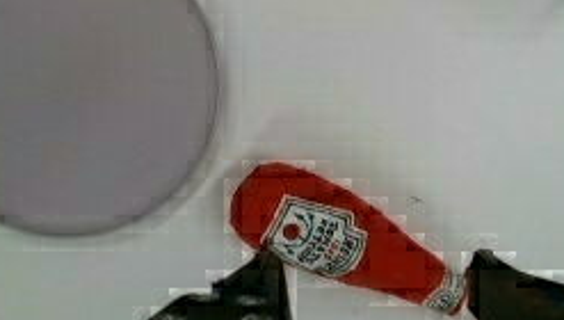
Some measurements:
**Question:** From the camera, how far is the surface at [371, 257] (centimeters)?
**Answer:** Maybe 54.0 centimeters.

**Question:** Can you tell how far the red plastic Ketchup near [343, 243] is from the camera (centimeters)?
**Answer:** It's 53.7 centimeters away.

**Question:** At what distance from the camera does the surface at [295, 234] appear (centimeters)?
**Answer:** The surface at [295, 234] sits about 53.3 centimeters away.

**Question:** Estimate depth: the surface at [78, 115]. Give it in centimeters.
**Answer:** Estimated at 50.6 centimeters.

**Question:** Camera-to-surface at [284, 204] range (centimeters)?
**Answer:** Depth: 53.5 centimeters.

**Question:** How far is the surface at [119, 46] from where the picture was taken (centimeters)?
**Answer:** Estimated at 50.8 centimeters.

